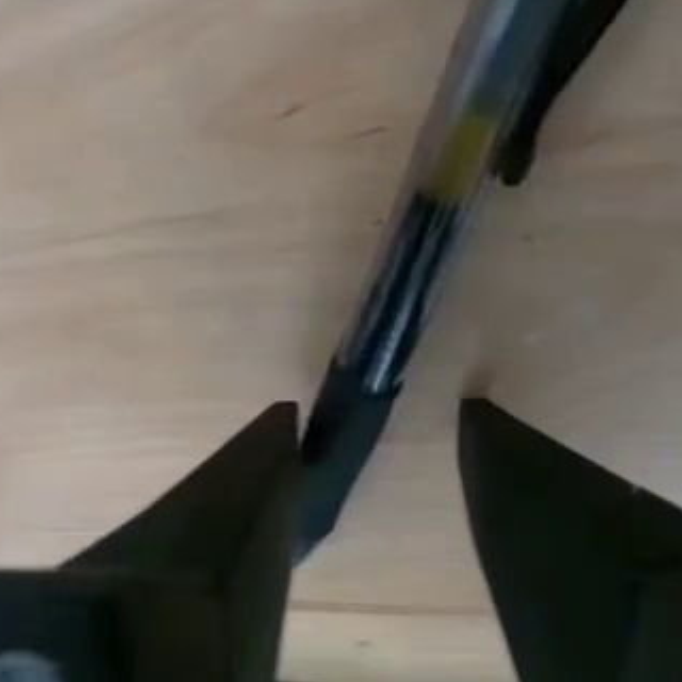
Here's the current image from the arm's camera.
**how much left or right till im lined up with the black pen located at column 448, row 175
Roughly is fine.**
5 millimetres to the right

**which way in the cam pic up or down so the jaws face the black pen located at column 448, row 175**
up

